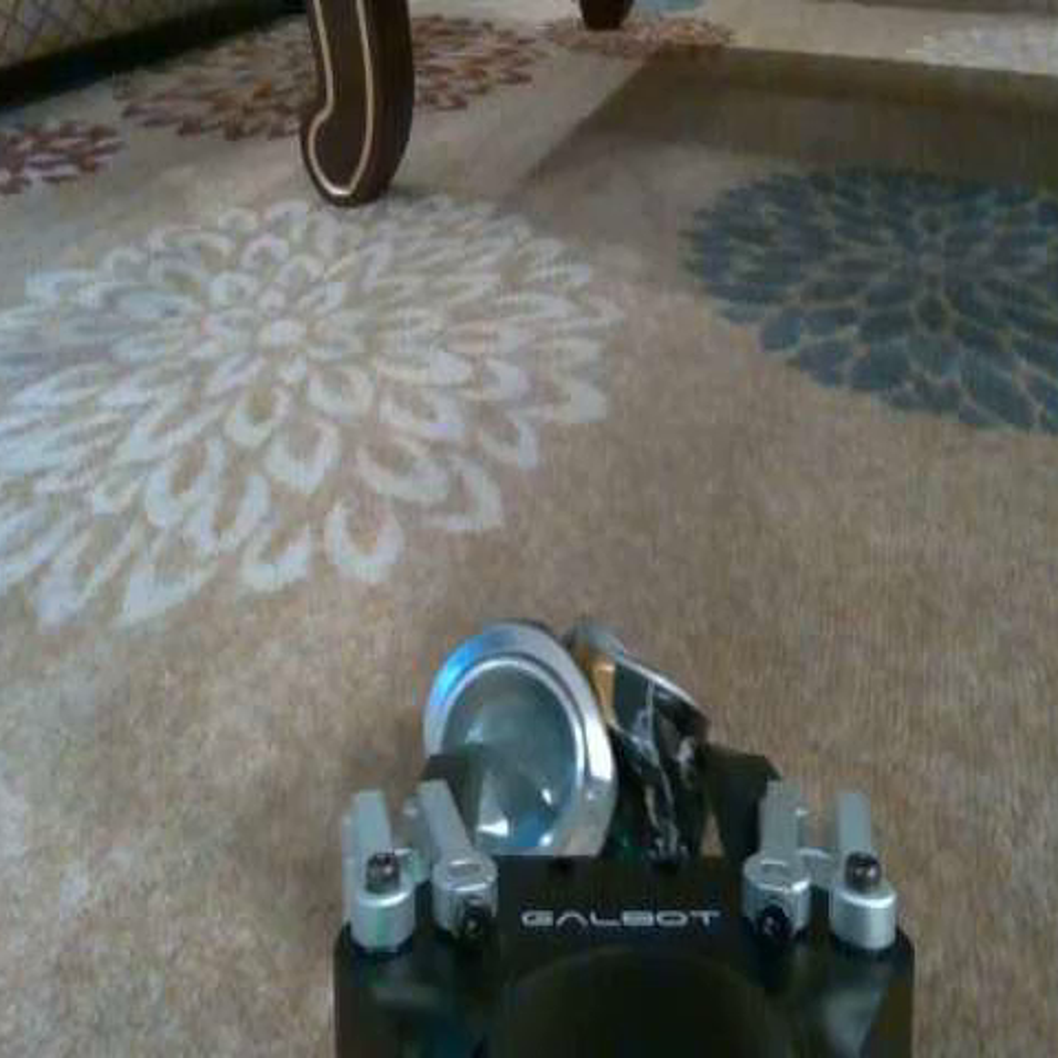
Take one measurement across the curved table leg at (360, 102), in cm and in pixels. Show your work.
Actual span ≈ 8.2 cm
Opposite edges: (316, 102), (413, 102)
Span in the image = 413 - 316 = 97 px
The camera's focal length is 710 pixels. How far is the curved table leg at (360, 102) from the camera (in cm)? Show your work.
Distance = focal length * actual span / span in the image = 710 * 8.2 / 97 = 60.0 cm
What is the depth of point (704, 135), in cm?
75.5
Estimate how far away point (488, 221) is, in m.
0.61
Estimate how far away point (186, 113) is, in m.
0.84
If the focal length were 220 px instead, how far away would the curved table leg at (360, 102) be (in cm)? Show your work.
Distance = focal length * actual span / span in the image = 220 * 8.2 / 97 = 18.6 cm
